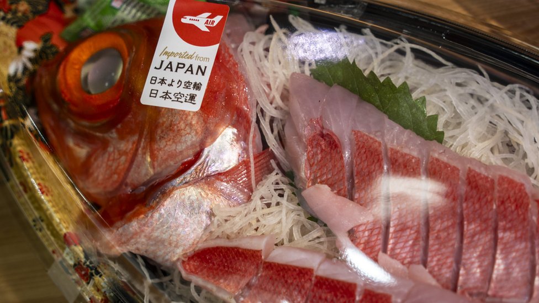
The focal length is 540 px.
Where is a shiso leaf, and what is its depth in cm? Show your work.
Pixel: (381, 96)
Edge pixels: (317, 62), (442, 131)
Size in the image = √((442 − 317)² + (131 − 62)²) = 143 px
Actual size ≈ 6.5 cm
Distance from the camera = focal length × actual size ÷ size in the image = 540 × 6.5 ÷ 143 = 24.5 cm
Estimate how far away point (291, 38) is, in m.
0.275
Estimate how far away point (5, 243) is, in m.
0.314
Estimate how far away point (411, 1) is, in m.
0.280
